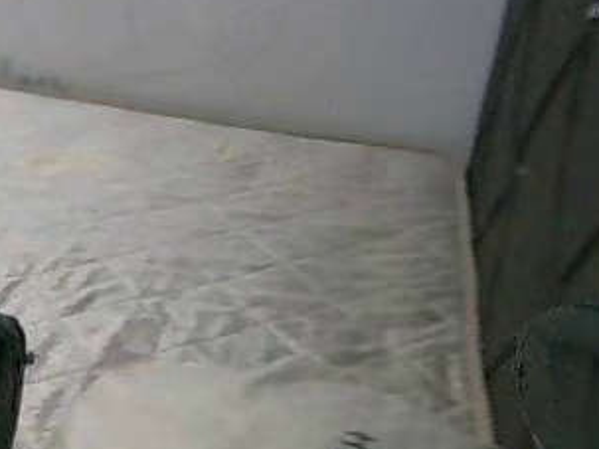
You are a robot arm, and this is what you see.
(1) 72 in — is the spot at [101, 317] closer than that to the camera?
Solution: yes
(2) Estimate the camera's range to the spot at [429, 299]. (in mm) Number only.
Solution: 890
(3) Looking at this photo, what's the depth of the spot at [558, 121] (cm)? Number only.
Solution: 69.4
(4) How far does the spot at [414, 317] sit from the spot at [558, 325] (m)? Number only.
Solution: 0.765
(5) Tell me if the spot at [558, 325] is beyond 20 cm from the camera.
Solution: no
